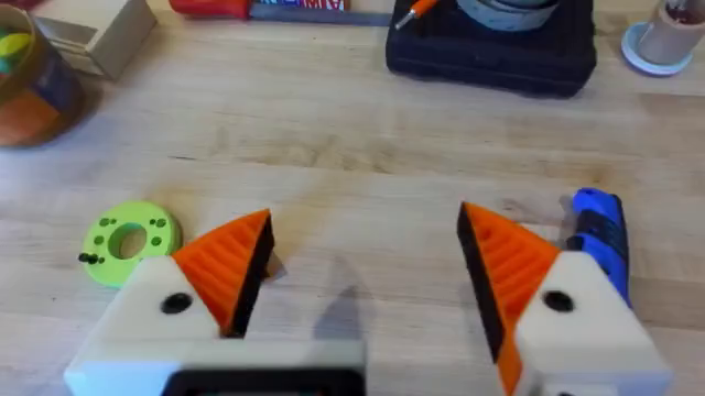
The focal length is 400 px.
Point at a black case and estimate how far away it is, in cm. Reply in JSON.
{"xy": [537, 62], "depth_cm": 44.2}
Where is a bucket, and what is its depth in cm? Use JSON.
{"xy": [42, 95], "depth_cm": 42.6}
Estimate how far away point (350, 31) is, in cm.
54.0
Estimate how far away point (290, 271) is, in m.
0.402
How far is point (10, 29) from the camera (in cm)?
43.9
